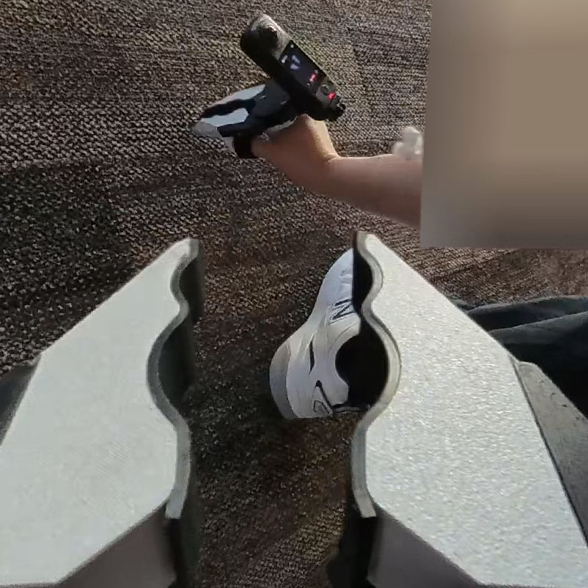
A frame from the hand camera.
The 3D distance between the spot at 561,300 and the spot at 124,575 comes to 64.5 centimetres.
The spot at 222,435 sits 70.6 centimetres from the camera.
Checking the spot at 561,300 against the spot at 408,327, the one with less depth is the spot at 408,327.
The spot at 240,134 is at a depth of 67.1 centimetres.
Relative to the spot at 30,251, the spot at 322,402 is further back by 13.9 centimetres.
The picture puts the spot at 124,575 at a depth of 6.8 centimetres.
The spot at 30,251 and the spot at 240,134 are 26.0 centimetres apart.
